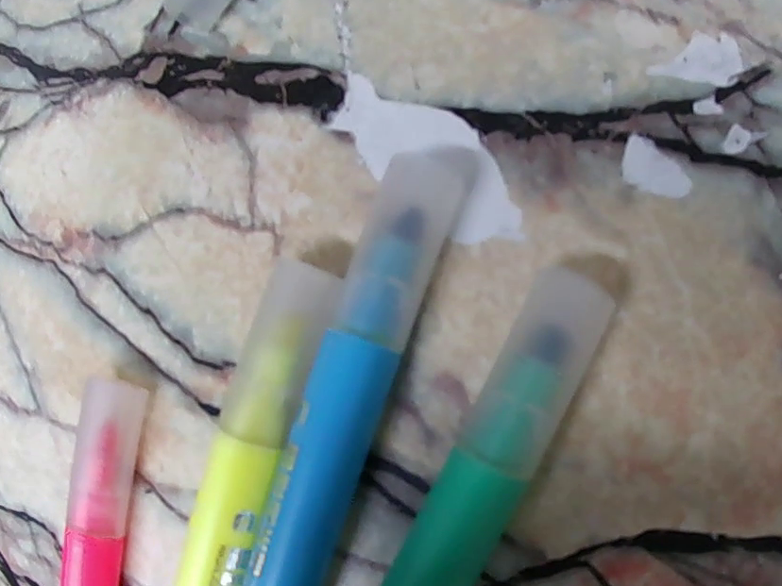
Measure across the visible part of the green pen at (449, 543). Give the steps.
True span ≈ 1.5 cm
Edges: (414, 525), (486, 562)
Apparent span = √((486 − 414)² + (562 − 525)²) = 81 px
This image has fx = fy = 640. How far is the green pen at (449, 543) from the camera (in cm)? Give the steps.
Distance from the camera = focal length × true span ÷ apparent span = 640 × 1.5 ÷ 81 = 11.9 cm
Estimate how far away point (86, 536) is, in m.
0.119
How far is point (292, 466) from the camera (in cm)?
11.2
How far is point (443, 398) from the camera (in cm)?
12.1
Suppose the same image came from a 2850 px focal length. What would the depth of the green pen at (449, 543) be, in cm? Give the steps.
Distance from the camera = focal length × true span ÷ apparent span = 2850 × 1.5 ÷ 81 = 52.8 cm
